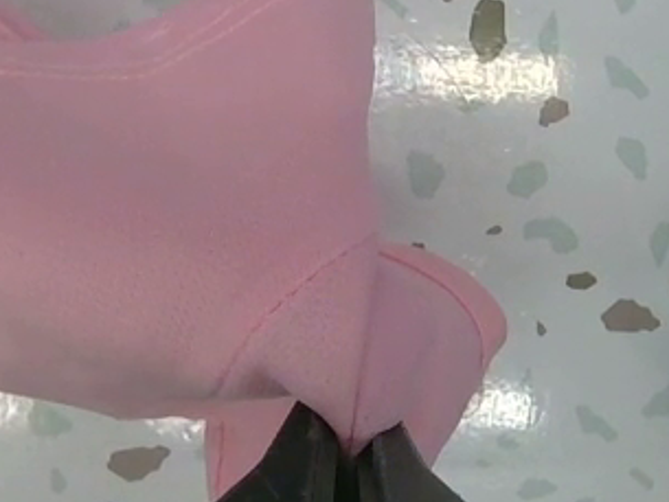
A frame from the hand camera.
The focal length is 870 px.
> What's the distance from my viewpoint to the spot at (584, 421) (cm)?
30.1
> I'd like the distance from the camera to the spot at (66, 325). (Unit: cm)
15.5
> Compute the depth of the spot at (110, 362) in camera coordinates. (Unit: cm)
15.5
